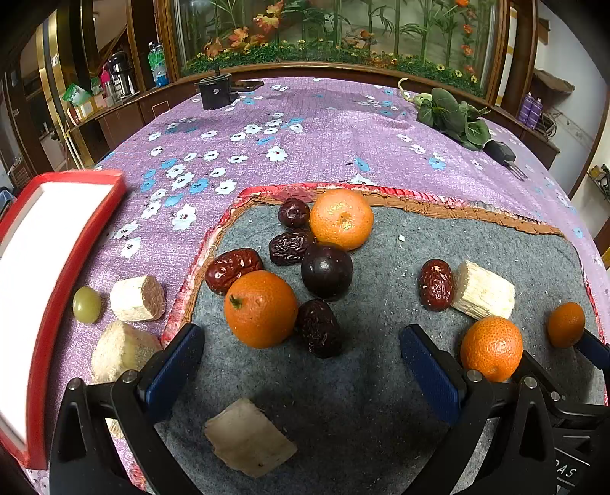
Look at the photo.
Which has the larger depth value, the surface at (434, 198) or the surface at (150, 291)?
The surface at (434, 198) is further.
What distance separates the surface at (227, 206) from the camera?
Its depth is about 175 mm.
Could you estimate how far the surface at (192, 336) is from the camera?
95 mm.
How much extra depth does the surface at (215, 204) have over the surface at (169, 296)?
About 49 mm further away.
What's the camera depth reading for the surface at (319, 376)?
The surface at (319, 376) sits about 97 mm away.
Calculate the distance from the surface at (319, 376) to the surface at (150, 291).
It comes to 100 mm.
